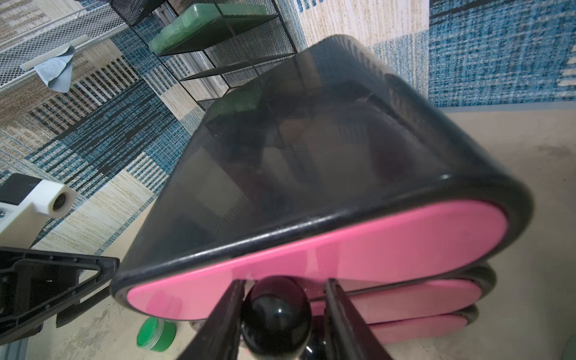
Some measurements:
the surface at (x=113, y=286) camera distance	10.5 cm
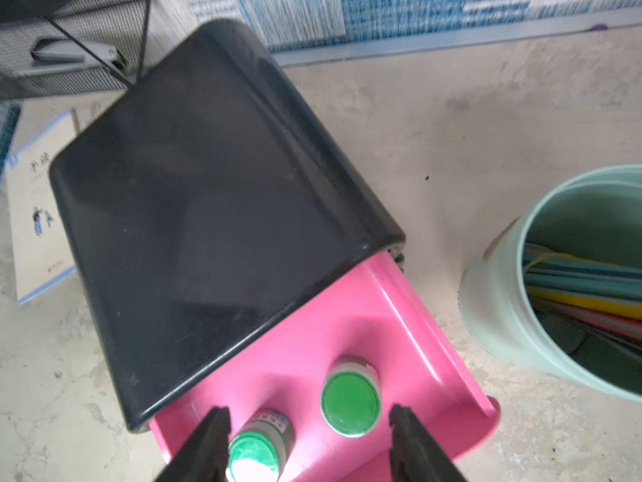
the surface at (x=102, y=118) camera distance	22.1 cm
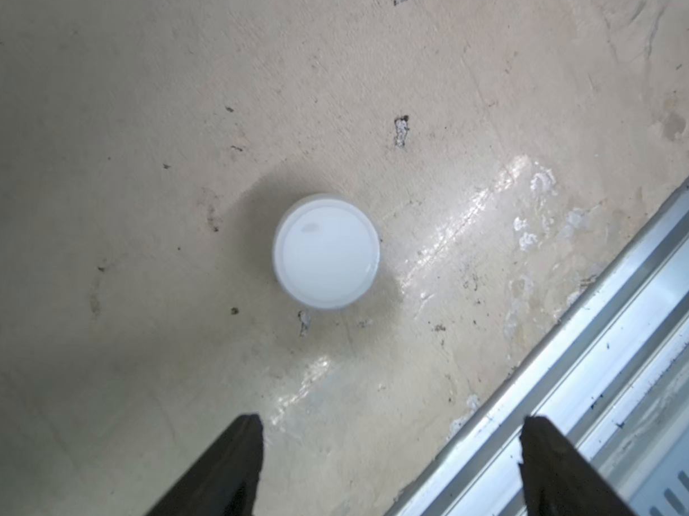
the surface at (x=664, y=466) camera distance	17.6 cm
